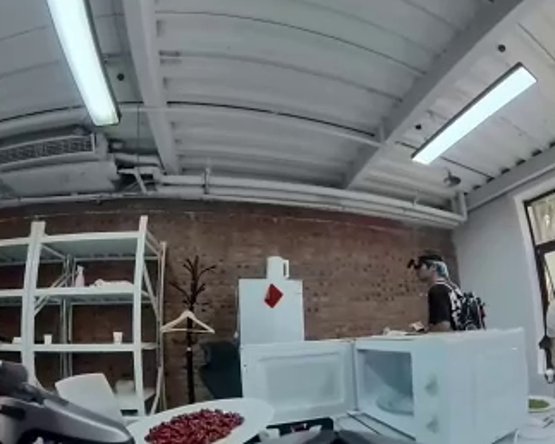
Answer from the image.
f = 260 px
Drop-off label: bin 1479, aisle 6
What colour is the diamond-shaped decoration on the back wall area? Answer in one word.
Red
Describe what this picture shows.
A room with a brick wall and strip lights holds white shelves, a coat stand, an open white microwave, a plate of small dark red items, and a person wearing headgear and a backpack.
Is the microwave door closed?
No, the microwave door is open.
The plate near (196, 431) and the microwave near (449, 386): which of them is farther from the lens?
the microwave
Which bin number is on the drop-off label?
Bin 1479
